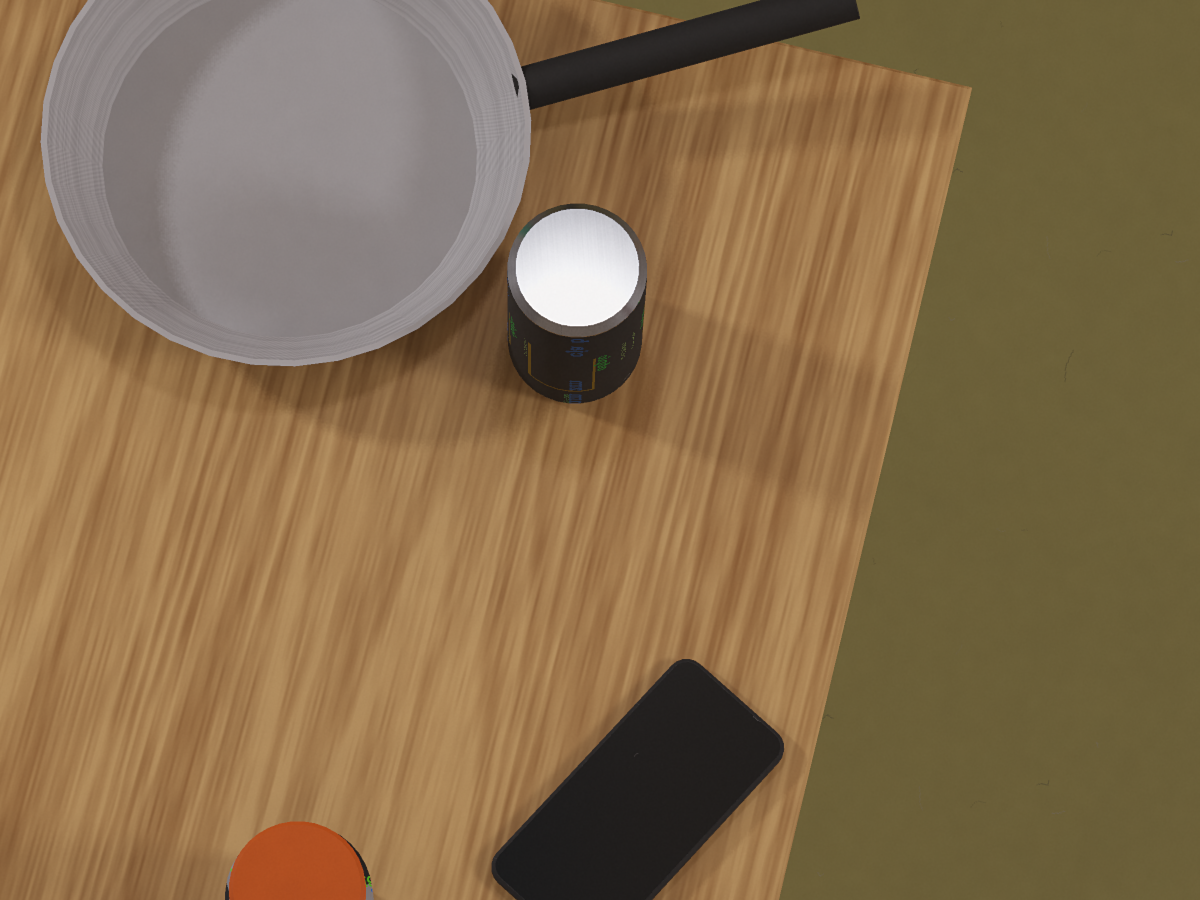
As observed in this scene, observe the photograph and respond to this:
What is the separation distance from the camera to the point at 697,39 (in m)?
2.495

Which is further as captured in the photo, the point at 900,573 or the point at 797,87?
the point at 900,573

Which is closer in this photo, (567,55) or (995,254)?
(567,55)

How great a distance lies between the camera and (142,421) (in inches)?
98.52

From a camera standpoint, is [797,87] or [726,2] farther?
[726,2]

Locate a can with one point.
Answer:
[576, 302]

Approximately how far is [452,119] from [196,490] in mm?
227

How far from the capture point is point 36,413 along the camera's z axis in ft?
8.210

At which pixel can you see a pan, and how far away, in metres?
(319, 155), 2.536 metres

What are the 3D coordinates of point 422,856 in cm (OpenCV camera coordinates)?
(-8.5, 19.5, 244.7)

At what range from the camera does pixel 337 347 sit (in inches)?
97.62

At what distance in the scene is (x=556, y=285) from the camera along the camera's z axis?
2.396 metres

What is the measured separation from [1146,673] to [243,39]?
3.640 ft

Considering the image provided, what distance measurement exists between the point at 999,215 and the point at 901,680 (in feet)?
1.110

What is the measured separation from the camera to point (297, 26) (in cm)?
255.4

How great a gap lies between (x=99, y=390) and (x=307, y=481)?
0.113m

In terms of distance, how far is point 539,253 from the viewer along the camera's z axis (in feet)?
7.875

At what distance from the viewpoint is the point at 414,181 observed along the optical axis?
2.533 metres

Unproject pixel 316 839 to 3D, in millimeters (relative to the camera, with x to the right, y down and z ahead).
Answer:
(-129, 177, 2320)
